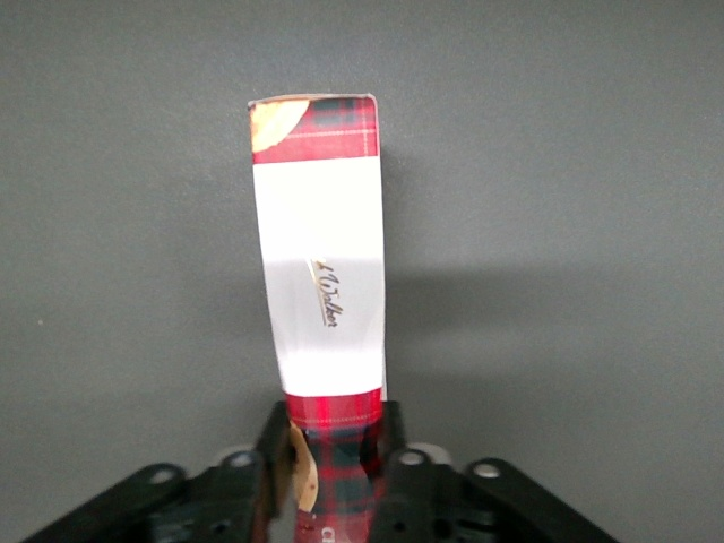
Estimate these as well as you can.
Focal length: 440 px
Question: What is the depth value of the spot at pixel (635, 337)? Use a full sentence.
Answer: The camera depth at the spot at pixel (635, 337) is 21.8 cm.

Question: Find out if the spot at pixel (489, 454) is farther than 10 cm from the camera
Answer: yep

Question: please estimate depth for the spot at pixel (546, 479)
Use a full sentence.
Answer: From the lens, the spot at pixel (546, 479) is about 22.5 cm away.

Question: Is the spot at pixel (408, 189) more distant from the camera than 30 cm?
Answer: nope

Question: Looking at this photo, what's the depth of the spot at pixel (220, 281)? Use a full sentence.
Answer: Along the camera's viewing axis, the spot at pixel (220, 281) is 22.0 cm out.

Question: From where this photo was taken, how far away is the spot at pixel (201, 436)? Use a full sentence.
Answer: The estimated depth of the spot at pixel (201, 436) from the camera is 22.9 cm.

Question: How far into the scene is the spot at pixel (80, 405), counting from the camera? Use a full sentence.
Answer: The spot at pixel (80, 405) lies at roughly 22.5 cm from the camera.

Question: From the spot at pixel (201, 436), how far is the spot at pixel (489, 454)? Use a full sentence.
Answer: The Euclidean distance from the spot at pixel (201, 436) to the spot at pixel (489, 454) measures 14.9 cm.

